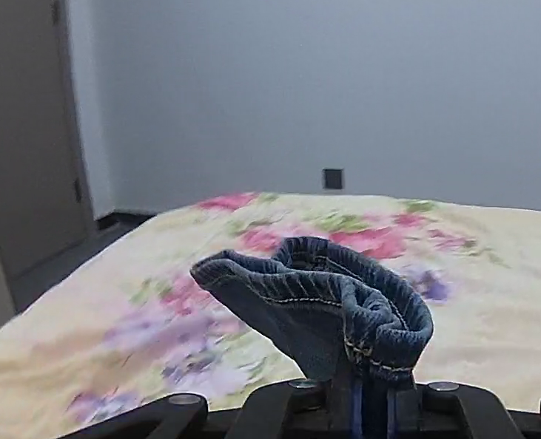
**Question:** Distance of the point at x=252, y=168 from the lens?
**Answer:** 8.0 ft from the camera.

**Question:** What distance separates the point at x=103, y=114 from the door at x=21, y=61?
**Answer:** Straight line: 2.0 ft.

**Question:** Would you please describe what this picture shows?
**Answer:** A black gripper holds a bunched piece of blue denim above a pale surface covered in a floral fabric, with a plain grey wall and a dark door in the background.

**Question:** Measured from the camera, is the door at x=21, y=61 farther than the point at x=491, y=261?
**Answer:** yes

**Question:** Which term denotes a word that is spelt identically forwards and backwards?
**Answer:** A palindrome

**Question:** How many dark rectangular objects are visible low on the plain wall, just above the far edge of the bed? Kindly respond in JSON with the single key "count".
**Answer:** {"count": 1}

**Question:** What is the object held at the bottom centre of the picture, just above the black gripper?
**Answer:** A piece of denim clothing

